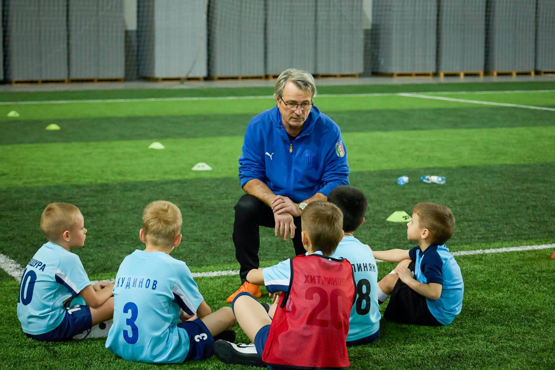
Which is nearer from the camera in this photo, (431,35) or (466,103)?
(466,103)

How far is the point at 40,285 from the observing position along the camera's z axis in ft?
11.6

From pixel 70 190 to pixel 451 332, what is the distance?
16.7 feet

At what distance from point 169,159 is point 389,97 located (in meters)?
10.3

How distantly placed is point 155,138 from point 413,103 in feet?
25.4

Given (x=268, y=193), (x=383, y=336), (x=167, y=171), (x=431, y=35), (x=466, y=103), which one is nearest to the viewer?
(x=383, y=336)

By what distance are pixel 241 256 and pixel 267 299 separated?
1.11ft

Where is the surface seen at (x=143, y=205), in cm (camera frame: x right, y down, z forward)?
(-139, 22, 706)

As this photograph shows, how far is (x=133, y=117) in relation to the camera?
573 inches

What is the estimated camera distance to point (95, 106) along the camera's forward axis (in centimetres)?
1640

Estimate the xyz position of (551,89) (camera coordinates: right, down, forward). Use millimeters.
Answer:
(8298, -2901, 20761)

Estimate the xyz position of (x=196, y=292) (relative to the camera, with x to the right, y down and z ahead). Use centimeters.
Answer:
(-41, 54, 346)

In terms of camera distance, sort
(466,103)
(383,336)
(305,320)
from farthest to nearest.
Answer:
1. (466,103)
2. (383,336)
3. (305,320)

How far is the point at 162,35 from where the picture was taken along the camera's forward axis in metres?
22.8

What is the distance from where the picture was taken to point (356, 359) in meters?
3.51

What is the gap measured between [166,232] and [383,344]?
4.40 ft

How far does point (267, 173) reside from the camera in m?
4.82

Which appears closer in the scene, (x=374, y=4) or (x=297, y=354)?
(x=297, y=354)

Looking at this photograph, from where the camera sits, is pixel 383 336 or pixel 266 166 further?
pixel 266 166

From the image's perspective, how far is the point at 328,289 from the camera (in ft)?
10.1

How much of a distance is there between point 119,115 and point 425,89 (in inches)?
400

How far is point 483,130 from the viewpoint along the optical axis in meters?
12.5

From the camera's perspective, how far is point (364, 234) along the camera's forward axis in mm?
6029
